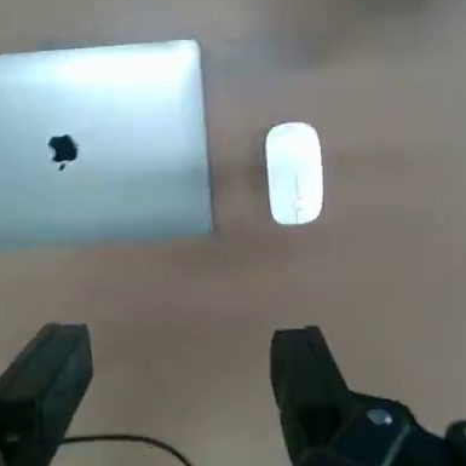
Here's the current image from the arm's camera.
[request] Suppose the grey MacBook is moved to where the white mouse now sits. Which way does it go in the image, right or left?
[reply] right
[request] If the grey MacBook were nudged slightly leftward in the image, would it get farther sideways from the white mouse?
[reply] yes
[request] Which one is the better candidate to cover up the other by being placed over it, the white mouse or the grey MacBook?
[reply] the grey MacBook
